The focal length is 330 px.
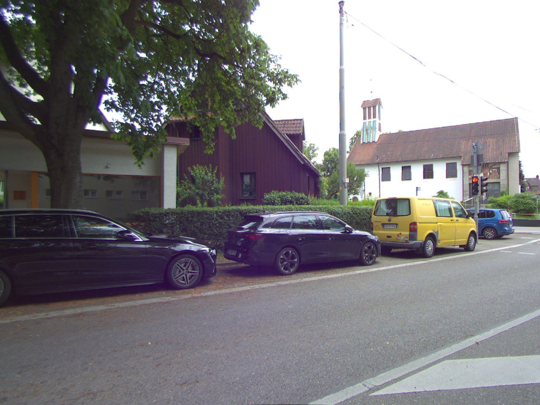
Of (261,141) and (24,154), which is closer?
(24,154)

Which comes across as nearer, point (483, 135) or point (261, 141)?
point (261, 141)

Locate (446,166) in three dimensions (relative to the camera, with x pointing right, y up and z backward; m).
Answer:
(32.18, 6.33, -58.87)

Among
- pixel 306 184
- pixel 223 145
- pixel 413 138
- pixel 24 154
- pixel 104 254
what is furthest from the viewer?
pixel 413 138

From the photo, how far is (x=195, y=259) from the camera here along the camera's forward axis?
6.48m

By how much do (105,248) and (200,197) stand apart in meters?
10.4

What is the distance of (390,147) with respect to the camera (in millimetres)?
54609

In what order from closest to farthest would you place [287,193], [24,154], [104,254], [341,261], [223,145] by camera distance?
[104,254] < [341,261] < [24,154] < [287,193] < [223,145]

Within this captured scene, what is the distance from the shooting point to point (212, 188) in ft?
51.9

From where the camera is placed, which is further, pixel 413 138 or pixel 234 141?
pixel 413 138

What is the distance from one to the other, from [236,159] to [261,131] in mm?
1985

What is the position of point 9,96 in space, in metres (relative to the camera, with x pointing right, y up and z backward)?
(-5.62, 2.20, -7.57)

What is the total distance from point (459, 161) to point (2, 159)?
161 ft

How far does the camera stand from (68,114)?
8.01 metres

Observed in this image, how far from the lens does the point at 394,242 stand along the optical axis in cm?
1043

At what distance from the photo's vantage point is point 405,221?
33.7 ft

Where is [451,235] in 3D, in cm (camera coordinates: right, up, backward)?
(645, -112, -1141)

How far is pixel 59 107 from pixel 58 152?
99 cm

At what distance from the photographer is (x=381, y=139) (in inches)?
2280

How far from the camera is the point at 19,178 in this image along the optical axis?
1321 centimetres

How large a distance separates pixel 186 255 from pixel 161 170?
830 cm

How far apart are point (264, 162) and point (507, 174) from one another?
1655 inches

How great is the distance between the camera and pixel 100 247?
5.67 m
